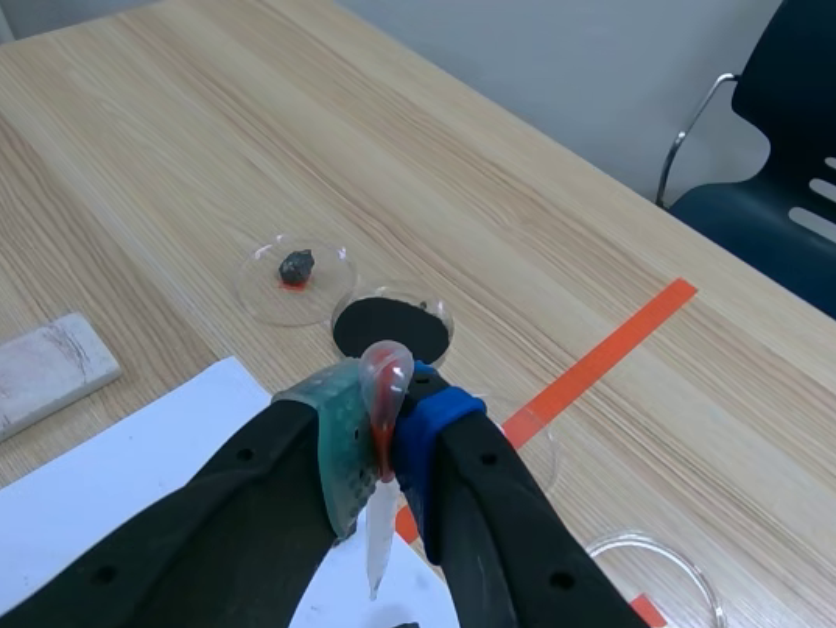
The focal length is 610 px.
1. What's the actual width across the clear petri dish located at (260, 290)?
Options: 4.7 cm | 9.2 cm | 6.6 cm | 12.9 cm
9.2 cm
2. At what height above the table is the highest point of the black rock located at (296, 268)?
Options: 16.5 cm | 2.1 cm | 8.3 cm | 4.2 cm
2.1 cm
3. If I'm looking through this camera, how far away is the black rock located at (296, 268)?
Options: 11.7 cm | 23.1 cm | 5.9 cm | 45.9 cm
45.9 cm
